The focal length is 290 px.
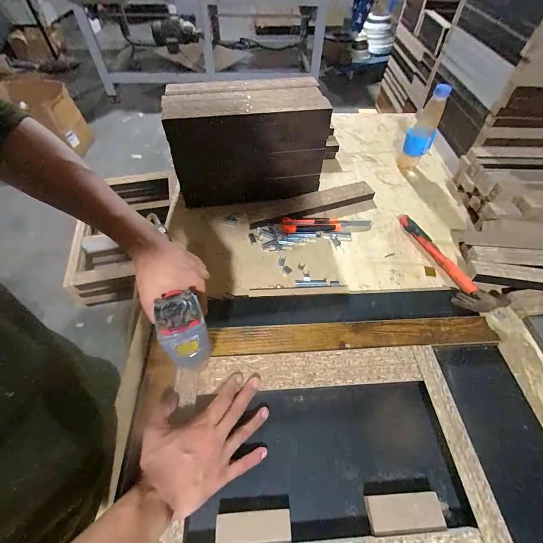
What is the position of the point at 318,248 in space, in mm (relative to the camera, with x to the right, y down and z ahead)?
(99, -49, 599)

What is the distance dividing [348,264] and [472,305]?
0.219 metres

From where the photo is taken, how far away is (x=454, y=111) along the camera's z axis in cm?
75.2

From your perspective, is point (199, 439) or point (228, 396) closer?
point (199, 439)

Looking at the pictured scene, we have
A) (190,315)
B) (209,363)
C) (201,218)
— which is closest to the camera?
(190,315)

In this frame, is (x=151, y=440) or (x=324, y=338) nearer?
(x=151, y=440)

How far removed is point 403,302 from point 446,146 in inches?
22.89

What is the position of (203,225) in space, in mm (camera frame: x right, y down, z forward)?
(-148, -100, 622)

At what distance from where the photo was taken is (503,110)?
626 mm

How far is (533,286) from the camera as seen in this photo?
1.673 feet

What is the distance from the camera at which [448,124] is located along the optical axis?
30.67 inches

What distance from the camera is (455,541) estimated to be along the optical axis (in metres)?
0.299

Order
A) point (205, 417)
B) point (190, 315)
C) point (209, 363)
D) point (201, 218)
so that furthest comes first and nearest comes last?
point (201, 218) → point (209, 363) → point (205, 417) → point (190, 315)

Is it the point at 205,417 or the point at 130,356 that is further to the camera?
the point at 130,356

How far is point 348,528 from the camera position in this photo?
0.324 m

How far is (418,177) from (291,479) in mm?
760

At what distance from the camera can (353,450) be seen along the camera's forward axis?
1.213ft

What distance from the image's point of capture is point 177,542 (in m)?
0.297

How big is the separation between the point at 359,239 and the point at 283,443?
0.419 m

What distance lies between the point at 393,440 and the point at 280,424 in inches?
5.81

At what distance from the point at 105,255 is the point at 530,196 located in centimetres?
125.6

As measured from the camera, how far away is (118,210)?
313mm

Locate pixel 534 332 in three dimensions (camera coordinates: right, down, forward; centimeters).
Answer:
(44.8, 10.4, 48.7)
